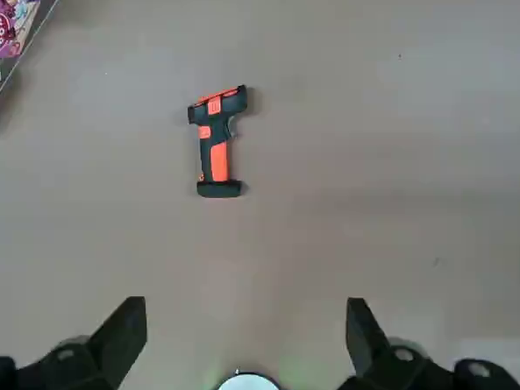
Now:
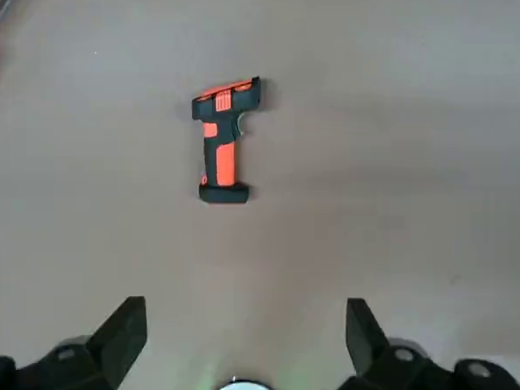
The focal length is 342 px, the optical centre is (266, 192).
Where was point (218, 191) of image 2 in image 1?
[213, 186]
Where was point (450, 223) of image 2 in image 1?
[426, 208]
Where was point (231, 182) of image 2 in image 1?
[225, 179]
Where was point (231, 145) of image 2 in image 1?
[224, 144]
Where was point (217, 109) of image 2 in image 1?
[209, 112]
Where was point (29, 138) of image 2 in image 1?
[48, 149]
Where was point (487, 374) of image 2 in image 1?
on the gripper
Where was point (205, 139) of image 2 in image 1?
[200, 141]
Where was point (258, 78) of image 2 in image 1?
[244, 86]
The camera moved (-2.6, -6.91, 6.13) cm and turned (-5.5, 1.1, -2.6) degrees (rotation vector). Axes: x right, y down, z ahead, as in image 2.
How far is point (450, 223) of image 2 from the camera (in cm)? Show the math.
In image 1: (426, 208)
Lens distortion: small
Without the rotation = (426, 208) rotated by (5.5, -1.1, 2.6) degrees = (418, 182)
Parallax in y = 182 - 223 = -41 px
Pixels from centre = 182 - 192 = -10 px
Depth = (focal length * move down - pixels from centre * move ahead) / parallax = (342 * (-6.91) - (-10) * 6.13) / (-41) = (-2363.22 - (-61.3)) / (-41) = -2301.92 / (-41) = 56.1 cm
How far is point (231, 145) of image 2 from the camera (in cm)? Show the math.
In image 1: (224, 144)
Lens distortion: small
Without the rotation = (224, 144) rotated by (5.5, -1.1, 2.6) degrees = (219, 108)
Parallax in y = 108 - 145 = -37 px
Pixels from centre = 108 - 192 = -84 px
Depth = (focal length * move down - pixels from centre * move ahead) / parallax = (342 * (-6.91) - (-84) * 6.13) / (-37) = (-2363.22 - (-514.92)) / (-37) = -1848.3 / (-37) = 50.0 cm
